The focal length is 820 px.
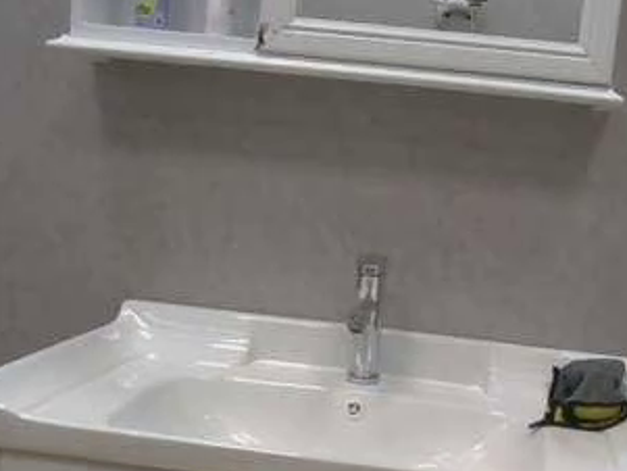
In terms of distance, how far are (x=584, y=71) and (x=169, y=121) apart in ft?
2.02

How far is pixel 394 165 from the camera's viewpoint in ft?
3.99

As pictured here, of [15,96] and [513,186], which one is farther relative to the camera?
[15,96]

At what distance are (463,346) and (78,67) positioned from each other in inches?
28.05

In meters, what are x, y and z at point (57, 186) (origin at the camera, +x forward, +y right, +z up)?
(1.341, -0.388, 0.072)

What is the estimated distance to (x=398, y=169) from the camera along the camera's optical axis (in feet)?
3.98

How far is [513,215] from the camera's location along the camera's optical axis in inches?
46.45

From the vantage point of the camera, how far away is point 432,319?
1.22 metres

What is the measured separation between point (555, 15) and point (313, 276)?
0.51 m

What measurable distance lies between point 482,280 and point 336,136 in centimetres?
30.4

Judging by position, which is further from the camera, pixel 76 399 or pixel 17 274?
pixel 17 274

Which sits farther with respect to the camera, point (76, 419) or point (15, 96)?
point (15, 96)

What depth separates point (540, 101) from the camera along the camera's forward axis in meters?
1.15

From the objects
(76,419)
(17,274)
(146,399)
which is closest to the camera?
(76,419)

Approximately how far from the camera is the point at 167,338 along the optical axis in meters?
1.27

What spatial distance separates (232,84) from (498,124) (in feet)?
1.31

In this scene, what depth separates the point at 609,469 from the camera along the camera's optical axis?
33.59 inches

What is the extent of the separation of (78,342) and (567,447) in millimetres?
672

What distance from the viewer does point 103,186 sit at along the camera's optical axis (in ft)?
4.34

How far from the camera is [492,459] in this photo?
0.97 meters

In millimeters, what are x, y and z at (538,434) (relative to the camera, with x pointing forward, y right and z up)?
(993, 287, -254)

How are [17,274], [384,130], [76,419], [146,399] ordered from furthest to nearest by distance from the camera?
[17,274] > [384,130] > [146,399] > [76,419]

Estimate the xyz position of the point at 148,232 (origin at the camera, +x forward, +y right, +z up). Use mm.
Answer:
(1313, -248, 2)
